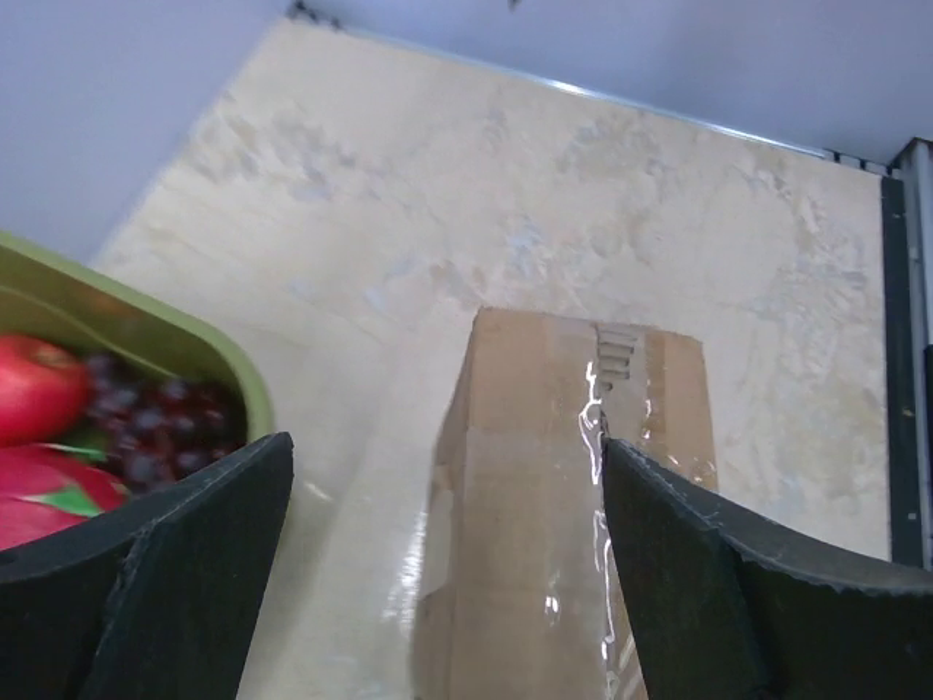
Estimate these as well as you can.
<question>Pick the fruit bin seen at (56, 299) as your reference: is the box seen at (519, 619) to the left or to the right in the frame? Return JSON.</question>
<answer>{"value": "right"}</answer>
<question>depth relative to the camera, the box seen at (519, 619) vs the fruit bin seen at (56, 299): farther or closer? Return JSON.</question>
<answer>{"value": "closer"}</answer>
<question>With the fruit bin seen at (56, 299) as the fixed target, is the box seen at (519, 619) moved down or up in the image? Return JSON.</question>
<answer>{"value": "up"}</answer>
